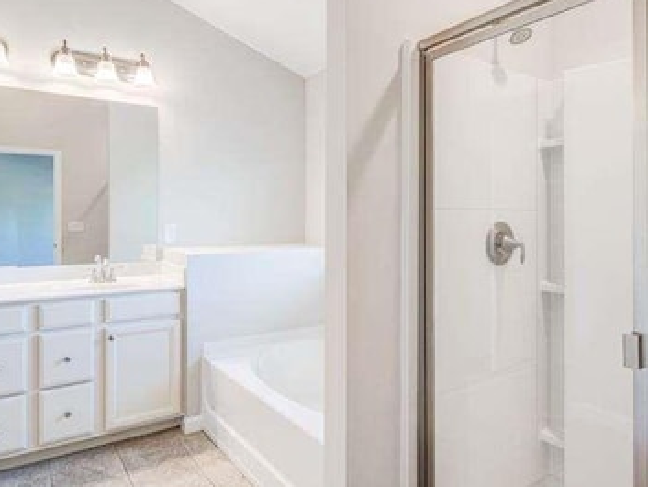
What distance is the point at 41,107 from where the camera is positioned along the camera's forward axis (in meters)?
2.74

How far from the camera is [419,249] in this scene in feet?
4.93

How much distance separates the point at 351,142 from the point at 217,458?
72.7 inches

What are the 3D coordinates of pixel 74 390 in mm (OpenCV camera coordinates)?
(-1250, 731, 2445)

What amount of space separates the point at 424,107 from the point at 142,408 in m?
2.19

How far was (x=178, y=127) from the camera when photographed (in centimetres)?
308

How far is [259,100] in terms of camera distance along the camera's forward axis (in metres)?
3.35

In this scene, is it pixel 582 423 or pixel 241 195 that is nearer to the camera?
pixel 582 423

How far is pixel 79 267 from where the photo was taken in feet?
9.37

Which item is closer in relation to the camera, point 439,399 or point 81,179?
point 439,399

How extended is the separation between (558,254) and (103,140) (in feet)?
8.64

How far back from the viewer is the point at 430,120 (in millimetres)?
1470

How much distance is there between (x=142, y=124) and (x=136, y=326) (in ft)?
4.20

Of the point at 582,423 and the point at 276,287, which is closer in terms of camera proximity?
the point at 582,423

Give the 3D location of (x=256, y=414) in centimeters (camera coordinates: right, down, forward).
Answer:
(-30, 78, 219)

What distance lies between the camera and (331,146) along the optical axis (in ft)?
4.69

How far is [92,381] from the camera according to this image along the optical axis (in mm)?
2493

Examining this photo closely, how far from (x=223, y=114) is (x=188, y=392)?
182 cm

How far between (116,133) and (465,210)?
231 cm

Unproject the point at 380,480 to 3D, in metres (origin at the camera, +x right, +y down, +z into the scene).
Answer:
(0.19, 0.75, 1.50)

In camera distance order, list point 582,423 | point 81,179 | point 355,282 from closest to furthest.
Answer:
point 355,282, point 582,423, point 81,179

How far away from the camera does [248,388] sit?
2253 mm

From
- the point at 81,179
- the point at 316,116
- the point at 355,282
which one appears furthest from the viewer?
the point at 316,116
